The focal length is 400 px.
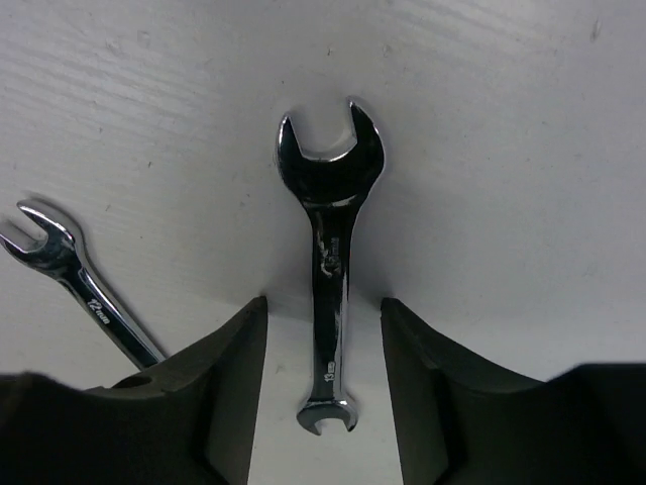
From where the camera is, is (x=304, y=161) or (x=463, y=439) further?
(x=304, y=161)

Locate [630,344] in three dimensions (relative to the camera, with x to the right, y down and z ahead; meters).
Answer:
(0.126, 0.041, 0.163)

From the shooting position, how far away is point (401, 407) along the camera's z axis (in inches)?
4.32

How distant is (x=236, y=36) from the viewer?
0.099 m

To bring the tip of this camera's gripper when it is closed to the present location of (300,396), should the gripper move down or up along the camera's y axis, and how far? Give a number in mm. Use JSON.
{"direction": "down", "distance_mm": 46}

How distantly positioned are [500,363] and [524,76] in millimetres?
117

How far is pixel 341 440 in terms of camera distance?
20.3 cm

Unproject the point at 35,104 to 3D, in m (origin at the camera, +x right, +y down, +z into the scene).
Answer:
(-0.080, -0.039, 0.108)

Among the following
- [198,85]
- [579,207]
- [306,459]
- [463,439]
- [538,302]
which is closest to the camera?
[463,439]

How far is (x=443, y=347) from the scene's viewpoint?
94 millimetres

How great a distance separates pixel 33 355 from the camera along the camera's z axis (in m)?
0.165

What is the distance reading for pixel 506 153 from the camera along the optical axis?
0.383 ft

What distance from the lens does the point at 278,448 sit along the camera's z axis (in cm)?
20.7

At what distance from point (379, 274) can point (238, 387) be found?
2.52 inches

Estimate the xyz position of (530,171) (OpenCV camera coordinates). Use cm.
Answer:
(6.2, -2.3, 12.0)

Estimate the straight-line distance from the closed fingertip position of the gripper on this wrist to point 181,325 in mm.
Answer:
57

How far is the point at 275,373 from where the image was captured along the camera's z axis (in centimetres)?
17.2

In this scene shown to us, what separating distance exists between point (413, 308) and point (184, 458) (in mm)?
105

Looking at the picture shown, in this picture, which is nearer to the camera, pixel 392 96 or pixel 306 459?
pixel 392 96

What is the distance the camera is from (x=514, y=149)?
0.116 m

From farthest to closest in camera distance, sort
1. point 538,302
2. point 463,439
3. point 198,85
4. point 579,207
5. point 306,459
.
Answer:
point 306,459, point 538,302, point 579,207, point 198,85, point 463,439

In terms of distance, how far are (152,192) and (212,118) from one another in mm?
32

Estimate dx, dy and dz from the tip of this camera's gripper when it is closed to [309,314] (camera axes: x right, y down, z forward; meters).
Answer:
(-0.005, 0.003, 0.003)

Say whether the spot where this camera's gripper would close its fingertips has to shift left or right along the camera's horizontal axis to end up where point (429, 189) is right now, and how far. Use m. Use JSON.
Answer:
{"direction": "right", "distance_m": 0.033}

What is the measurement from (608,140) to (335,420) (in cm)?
16.0

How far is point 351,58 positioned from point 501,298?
102mm

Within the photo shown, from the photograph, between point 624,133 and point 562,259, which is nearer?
point 624,133
